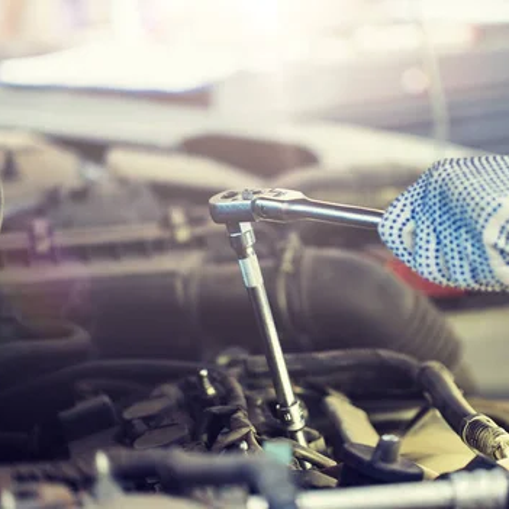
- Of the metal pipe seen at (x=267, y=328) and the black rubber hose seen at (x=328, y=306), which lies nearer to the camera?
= metal pipe
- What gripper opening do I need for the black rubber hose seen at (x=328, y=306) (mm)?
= 87
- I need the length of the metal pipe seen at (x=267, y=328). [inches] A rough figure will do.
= 6
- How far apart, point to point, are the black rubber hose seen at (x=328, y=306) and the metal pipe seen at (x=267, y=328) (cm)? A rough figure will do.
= 25
